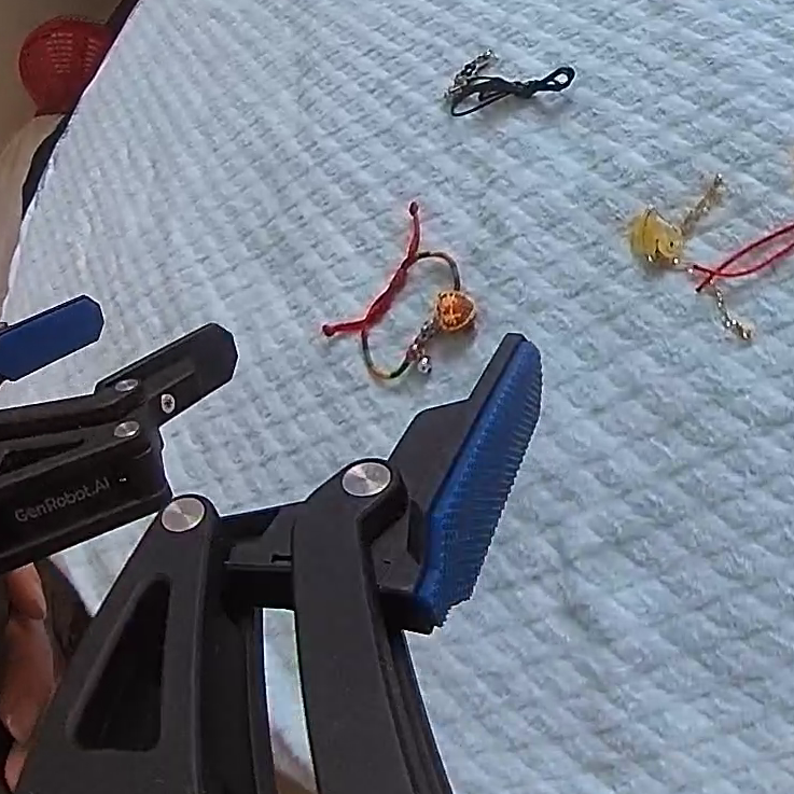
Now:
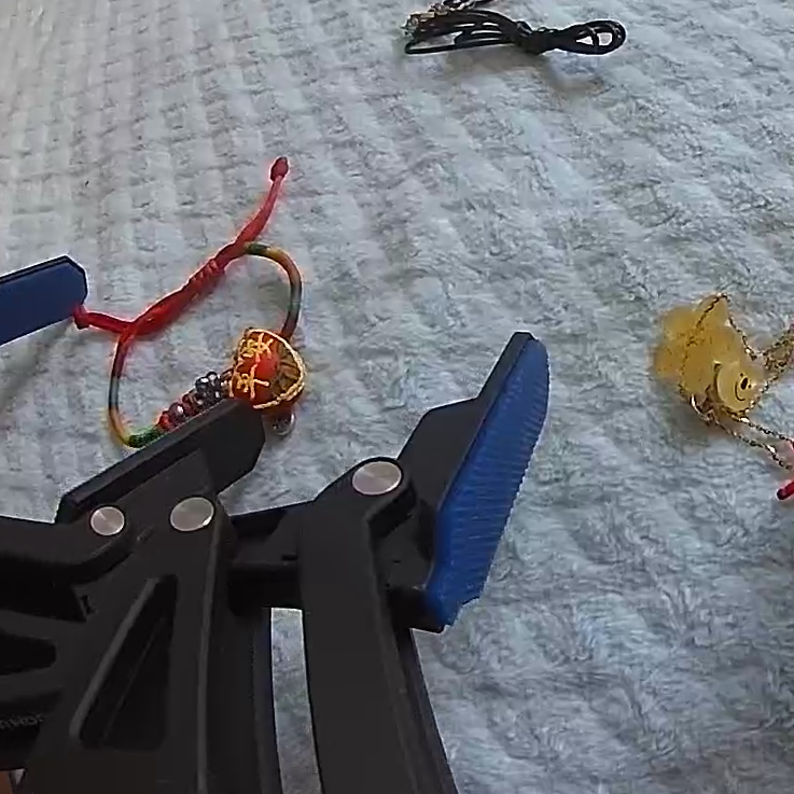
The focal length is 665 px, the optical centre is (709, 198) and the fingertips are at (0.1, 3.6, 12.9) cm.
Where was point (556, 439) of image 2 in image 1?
[598, 291]
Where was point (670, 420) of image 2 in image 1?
[644, 269]
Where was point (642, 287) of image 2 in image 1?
[617, 212]
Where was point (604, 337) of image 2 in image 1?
[607, 240]
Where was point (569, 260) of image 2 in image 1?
[581, 208]
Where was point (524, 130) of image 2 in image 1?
[538, 145]
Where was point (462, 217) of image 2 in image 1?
[523, 203]
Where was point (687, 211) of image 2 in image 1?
[629, 168]
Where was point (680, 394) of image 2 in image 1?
[645, 257]
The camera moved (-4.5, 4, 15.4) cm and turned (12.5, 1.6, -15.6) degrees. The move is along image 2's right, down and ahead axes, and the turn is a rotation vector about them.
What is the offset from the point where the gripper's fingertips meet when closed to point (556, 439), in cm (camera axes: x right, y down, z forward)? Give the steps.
Same point in image 1: (598, 291)
Lens distortion: too large to triangulate
Depth by eye ≈ 12.4 cm
Right of the camera ≈ -3.1 cm
Down from the camera ≈ 4.8 cm
Offset = (right, down, depth) − fingertips = (-3.1, 4.8, 12.4) − (0.1, 3.6, 12.9) = (-3.2, 1.2, -0.5) cm
Is that point where the fingertips would close? maybe
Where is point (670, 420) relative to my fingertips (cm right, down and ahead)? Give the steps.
Same point in image 1: (644, 269)
Lens distortion: small
Corrected for the turn = (644, 269) rotated by (-12.5, -1.6, 15.6) degrees = (584, 396)
Disparity in x = 584 − 670 = -86 px
Pixels from centre = 584 − 709 = -125 px
Depth = (focal length × move right − pixels from centre × move ahead) / disparity = (665 × (-4.5) − (-125) × 15.4) / (-86) = (-2992.5 − (-1925)) / (-86) = -1067.5 / (-86) = 12.4 cm
Right of the camera ≈ -0.8 cm
Down from the camera ≈ 4.3 cm
Offset = (right, down, depth) − fingertips = (-0.8, 4.3, 12.4) − (0.1, 3.6, 12.9) = (-0.9, 0.7, -0.5) cm
Is that point where the fingertips would close? yes
